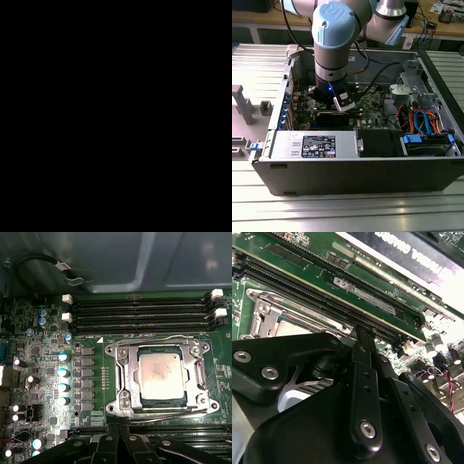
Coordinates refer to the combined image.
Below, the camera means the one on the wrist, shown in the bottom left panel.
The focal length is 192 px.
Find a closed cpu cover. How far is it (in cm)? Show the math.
Pixel: (126, 374)
Endpoints: (157, 339), (163, 420)
Span in pixels = sqrt((163 - 157)^2 + (420 - 339)^2) = 81 px
Real span ≈ 7.5 cm
Distance = focal length * real span / span in pixels = 192 * 7.5 / 81 = 17.8 cm
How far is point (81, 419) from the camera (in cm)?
17.5
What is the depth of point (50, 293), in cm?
20.4
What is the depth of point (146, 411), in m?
0.173
